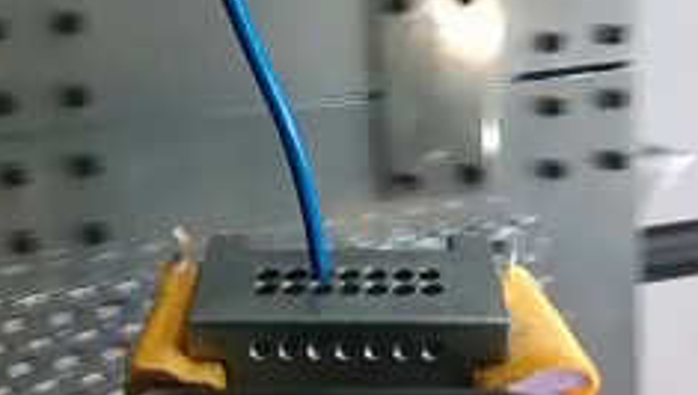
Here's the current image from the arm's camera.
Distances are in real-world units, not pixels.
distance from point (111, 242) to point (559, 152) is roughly 8.3 inches
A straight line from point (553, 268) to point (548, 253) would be 0.3 inches long.
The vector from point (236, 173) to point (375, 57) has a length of 3.2 inches.
